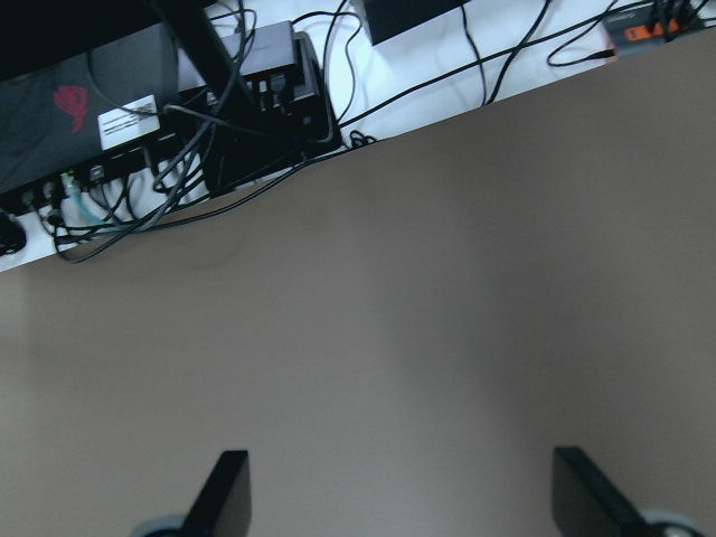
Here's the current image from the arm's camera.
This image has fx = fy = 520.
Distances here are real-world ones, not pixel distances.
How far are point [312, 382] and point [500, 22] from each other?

Measured in 3D, the distance from point [312, 382] to point [500, 22] is 47.9 cm.

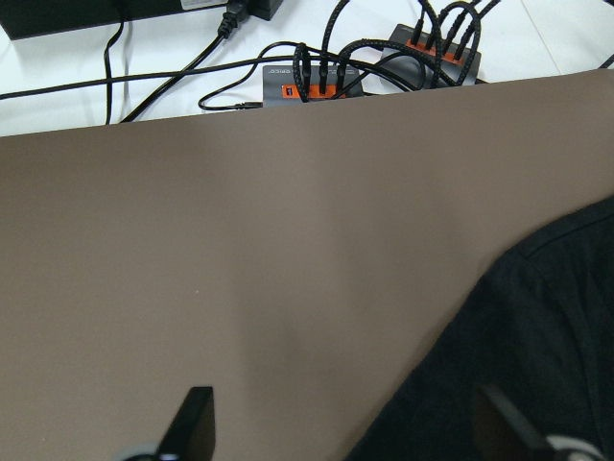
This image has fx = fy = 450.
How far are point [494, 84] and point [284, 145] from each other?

Measured in 3D, the distance from point [494, 84] to point [284, 145] is 18.2 cm.

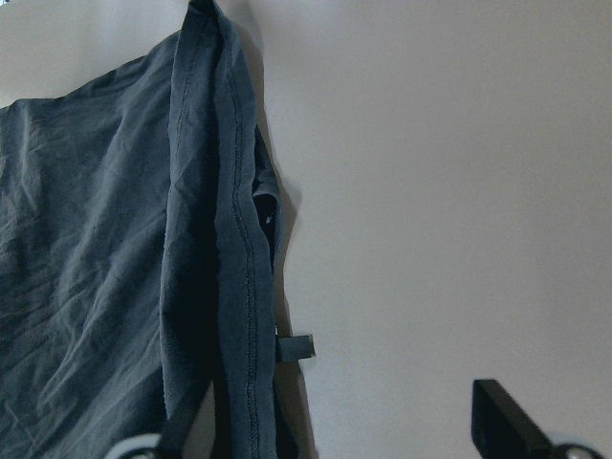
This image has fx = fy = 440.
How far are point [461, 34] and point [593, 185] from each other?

Measured in 3D, the distance from point [461, 34] to point [593, 185] is 15.1 cm.

